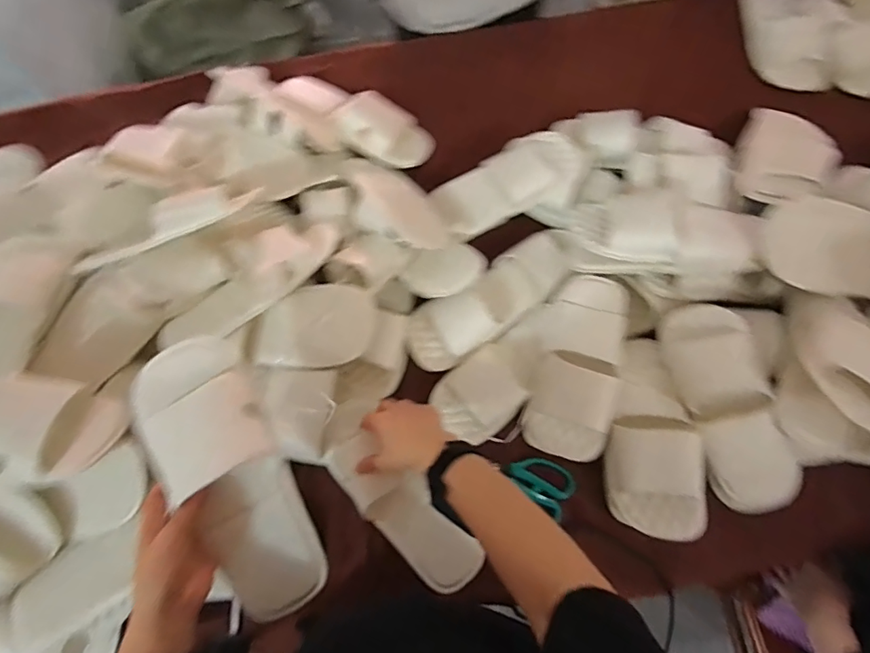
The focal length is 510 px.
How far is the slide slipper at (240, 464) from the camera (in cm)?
50.6
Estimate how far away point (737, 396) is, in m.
0.62
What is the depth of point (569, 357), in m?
0.67
